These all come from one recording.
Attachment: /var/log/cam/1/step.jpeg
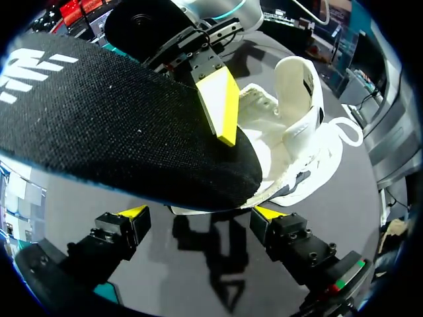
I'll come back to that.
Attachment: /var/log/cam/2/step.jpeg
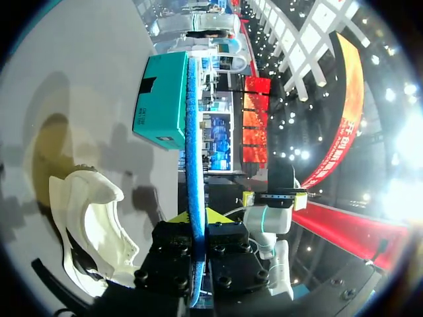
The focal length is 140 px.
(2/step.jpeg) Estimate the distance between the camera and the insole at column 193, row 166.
75 mm

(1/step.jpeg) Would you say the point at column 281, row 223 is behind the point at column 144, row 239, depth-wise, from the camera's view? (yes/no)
No

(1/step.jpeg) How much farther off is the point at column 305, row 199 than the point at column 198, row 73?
91 mm

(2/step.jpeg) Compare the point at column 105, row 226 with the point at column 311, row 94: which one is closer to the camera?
The point at column 105, row 226

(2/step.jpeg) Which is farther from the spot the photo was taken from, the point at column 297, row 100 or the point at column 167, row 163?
The point at column 297, row 100

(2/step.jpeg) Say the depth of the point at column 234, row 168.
6030 mm

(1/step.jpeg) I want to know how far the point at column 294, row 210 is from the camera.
165 mm

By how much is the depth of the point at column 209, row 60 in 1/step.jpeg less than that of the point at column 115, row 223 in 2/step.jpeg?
84 mm

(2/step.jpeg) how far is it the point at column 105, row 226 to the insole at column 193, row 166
204 mm

